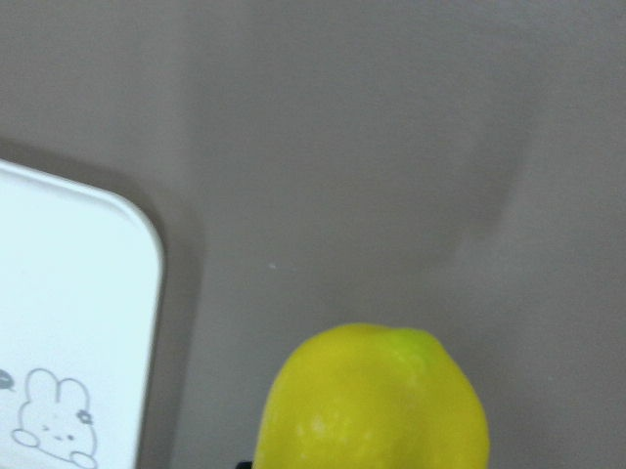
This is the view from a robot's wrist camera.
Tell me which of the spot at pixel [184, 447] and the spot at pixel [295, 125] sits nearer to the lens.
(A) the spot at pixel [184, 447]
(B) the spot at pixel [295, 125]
B
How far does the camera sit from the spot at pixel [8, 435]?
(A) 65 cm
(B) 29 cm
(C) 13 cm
B
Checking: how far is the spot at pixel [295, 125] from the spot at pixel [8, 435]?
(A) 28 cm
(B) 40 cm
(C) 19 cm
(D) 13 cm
A
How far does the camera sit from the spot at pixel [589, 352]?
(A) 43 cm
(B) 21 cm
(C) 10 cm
B
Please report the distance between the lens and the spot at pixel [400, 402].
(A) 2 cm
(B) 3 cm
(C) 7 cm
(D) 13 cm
D
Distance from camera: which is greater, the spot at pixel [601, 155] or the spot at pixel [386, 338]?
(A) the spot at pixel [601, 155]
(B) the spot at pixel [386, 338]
A
